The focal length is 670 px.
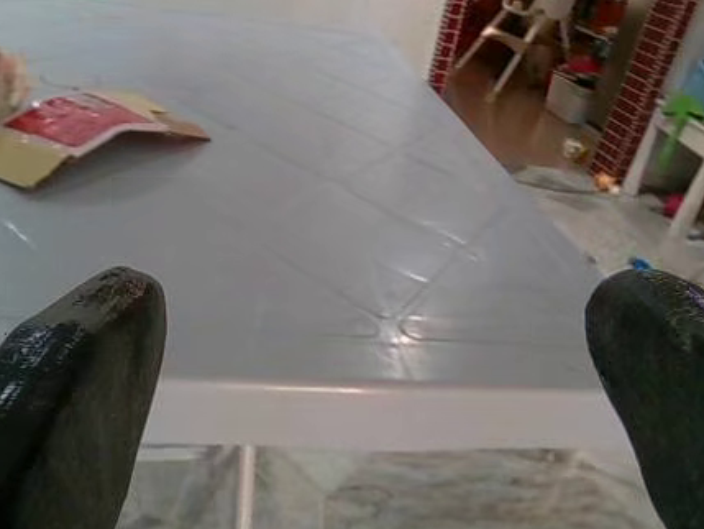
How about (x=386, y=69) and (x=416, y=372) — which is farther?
(x=386, y=69)

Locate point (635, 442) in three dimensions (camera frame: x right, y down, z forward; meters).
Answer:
(0.038, 0.024, 0.093)

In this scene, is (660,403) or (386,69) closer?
(660,403)

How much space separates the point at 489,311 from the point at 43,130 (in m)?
0.307

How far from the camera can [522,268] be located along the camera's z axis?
1.385ft

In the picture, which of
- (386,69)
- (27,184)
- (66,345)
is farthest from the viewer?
(386,69)

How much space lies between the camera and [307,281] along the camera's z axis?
0.361 m

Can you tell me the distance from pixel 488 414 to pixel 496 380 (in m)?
0.017

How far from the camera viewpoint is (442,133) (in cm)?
64.0

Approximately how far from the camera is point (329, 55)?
852mm

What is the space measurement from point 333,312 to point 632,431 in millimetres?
250

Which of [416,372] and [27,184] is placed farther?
[27,184]

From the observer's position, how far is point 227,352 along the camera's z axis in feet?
0.970

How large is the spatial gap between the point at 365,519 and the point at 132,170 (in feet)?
2.900

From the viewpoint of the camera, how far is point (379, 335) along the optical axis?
32.9 centimetres

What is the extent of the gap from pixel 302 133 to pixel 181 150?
12.1cm

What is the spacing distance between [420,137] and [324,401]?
1.229 feet

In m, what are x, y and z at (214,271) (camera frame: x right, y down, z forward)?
(-0.073, 0.004, 0.351)

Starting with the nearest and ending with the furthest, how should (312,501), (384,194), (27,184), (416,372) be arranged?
1. (416,372)
2. (27,184)
3. (384,194)
4. (312,501)

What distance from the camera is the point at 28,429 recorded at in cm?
6.0

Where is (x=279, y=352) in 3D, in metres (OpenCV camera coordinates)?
(-0.033, 0.040, 0.303)

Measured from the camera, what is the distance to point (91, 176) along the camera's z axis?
1.380 ft

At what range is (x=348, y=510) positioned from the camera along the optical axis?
1.159 m
